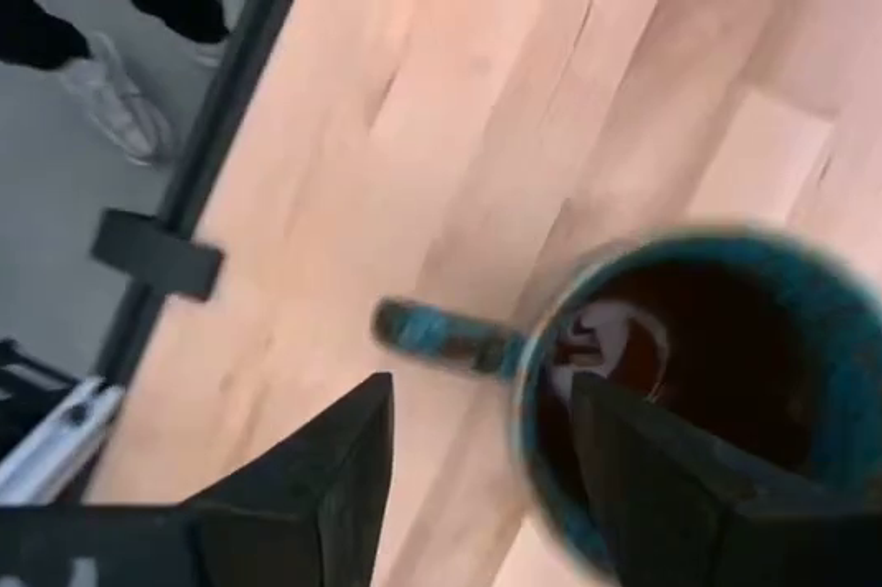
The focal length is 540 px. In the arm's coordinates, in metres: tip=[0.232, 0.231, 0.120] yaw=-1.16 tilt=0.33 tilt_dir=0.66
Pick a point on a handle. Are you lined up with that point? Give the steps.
Handle: at (465, 343)
Spot straight below the gripper: (488, 363)
Error right in the image ≈ -0.006 m
Error up in the image ≈ 0.006 m
Image right, in the arm's axes = (cos(yaw), sin(yaw)) = (cos(-1.16), sin(-1.16)) = (0.399, -0.917)
Image up, in the arm's axes = (-sin(yaw), cos(yaw)) = (0.917, 0.399)
Move = error right × image right + error up × image up = -0.006 × (0.399, -0.917) + 0.006 × (0.917, 0.399) = (0.003, 0.008) m
Target = tip + move = (0.232, 0.231) + (0.003, 0.008) = (0.235, 0.239) m
Distance to move = √(0.003² + 0.008²) = 0.009 m
Lined up (within 0.02 m)? 0.009 < 0.02, so yes
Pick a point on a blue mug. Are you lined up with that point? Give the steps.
Blue mug: at (861, 439)
Spot straight below the gripper: (488, 363)
Error right in the image ≈ 0.100 m
Error up in the image ≈ -0.019 m
Image right, in the arm's axes = (cos(yaw), sin(yaw)) = (cos(-1.16), sin(-1.16)) = (0.399, -0.917)
Image up, in the arm's axes = (-sin(yaw), cos(yaw)) = (0.917, 0.399)
Move = error right × image right + error up × image up = 0.100 × (0.399, -0.917) + (-0.019) × (0.917, 0.399) = (0.022, -0.099) m
Target = tip + move = (0.232, 0.231) + (0.022, -0.099) = (0.254, 0.132) m
Distance to move = √(0.022² + (-0.099)²) = 0.101 m
Lined up (within 0.02 m)? 0.101 ≥ 0.02, so no
